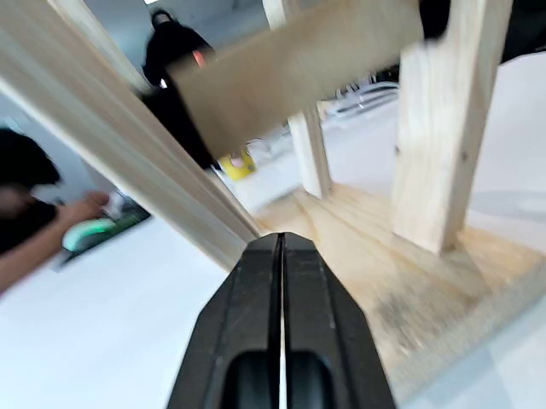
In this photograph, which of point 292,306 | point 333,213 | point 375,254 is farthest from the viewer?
point 333,213

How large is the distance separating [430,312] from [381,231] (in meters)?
0.069

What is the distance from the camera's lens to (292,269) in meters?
0.069

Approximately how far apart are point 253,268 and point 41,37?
78 millimetres

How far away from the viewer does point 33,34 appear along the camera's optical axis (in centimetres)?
6.0

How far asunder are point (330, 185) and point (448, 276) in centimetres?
15.9

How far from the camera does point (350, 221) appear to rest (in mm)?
209

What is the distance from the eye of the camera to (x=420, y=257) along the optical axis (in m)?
0.148

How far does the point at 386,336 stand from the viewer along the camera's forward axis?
0.118 meters

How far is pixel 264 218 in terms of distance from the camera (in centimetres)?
27.3

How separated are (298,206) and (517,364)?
193 millimetres

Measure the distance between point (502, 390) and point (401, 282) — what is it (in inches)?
2.29

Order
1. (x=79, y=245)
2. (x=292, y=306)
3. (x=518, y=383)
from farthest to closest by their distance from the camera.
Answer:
(x=79, y=245) → (x=518, y=383) → (x=292, y=306)

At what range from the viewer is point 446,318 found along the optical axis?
0.390 ft

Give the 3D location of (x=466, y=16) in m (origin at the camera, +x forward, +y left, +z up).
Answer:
(0.097, -0.071, 0.078)

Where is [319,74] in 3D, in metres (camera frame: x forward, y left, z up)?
(0.106, -0.017, 0.061)

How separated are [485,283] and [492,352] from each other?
3.2 cm

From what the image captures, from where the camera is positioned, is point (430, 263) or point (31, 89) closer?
point (31, 89)

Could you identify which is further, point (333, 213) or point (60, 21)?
point (333, 213)

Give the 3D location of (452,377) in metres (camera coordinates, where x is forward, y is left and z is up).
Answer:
(0.120, -0.081, -0.072)

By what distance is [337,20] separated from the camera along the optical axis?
0.100m

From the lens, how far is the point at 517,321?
12.9 cm

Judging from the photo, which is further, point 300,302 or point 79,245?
point 79,245
